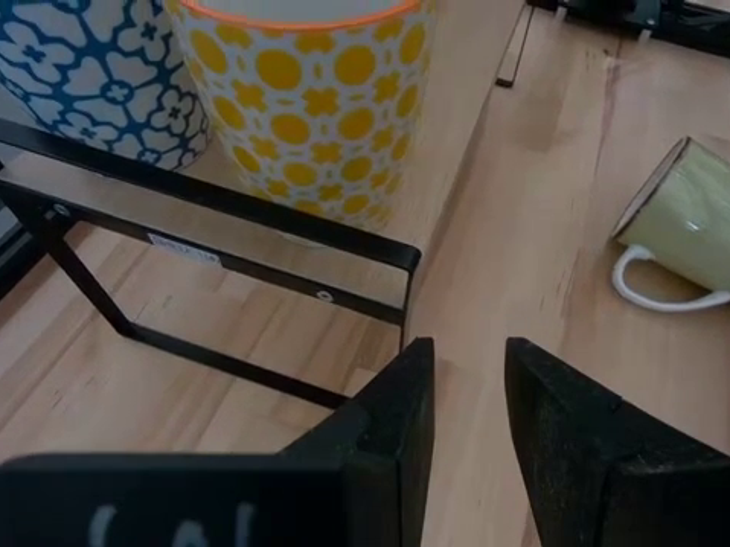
In the gripper's frame, what's the up/down move from the current aim to the blue-patterned mug seen at (83, 55)?
(A) up 2.8 inches (B) down 2.8 inches
=> (A)
Quick sanity check: is the handle seen at (637, 253) closer than 25 inches to the end effector tips?
(A) Yes (B) No
=> (A)
how far left-right is the blue-patterned mug seen at (83, 55) relative to the hand
(A) left 5.1 inches (B) right 5.1 inches
=> (A)
Does the TCP fall short of the blue-patterned mug seen at (83, 55) after 2 inches along its heading?
(A) No (B) Yes
=> (B)
